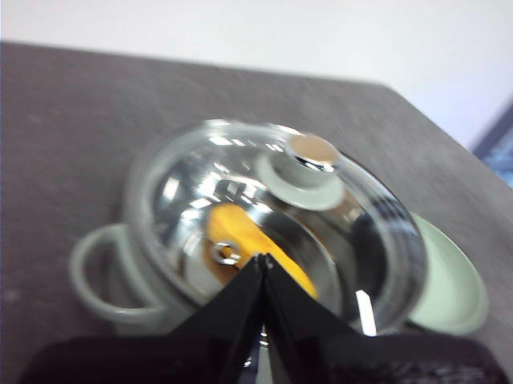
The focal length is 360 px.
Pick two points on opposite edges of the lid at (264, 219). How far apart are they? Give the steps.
True span ≈ 24.5 cm
Opposite edges: (126, 196), (423, 246)
Span in pixels = √((423 - 126)² + (246 - 196)²) = 301 px
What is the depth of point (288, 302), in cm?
9.4
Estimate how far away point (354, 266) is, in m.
0.352
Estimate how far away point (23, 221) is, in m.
0.370
